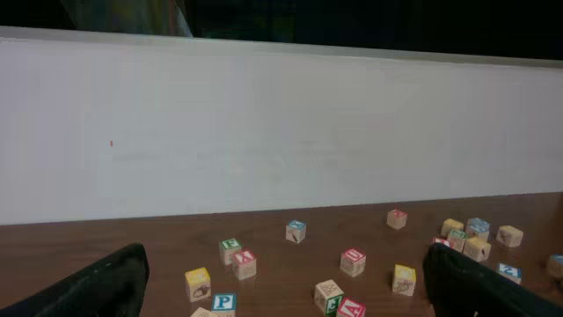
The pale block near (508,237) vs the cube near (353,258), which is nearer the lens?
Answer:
The cube is the nearer one.
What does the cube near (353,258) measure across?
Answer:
Around 1.6 inches, I'd say.
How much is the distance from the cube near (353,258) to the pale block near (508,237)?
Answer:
Roughly 14.1 inches.
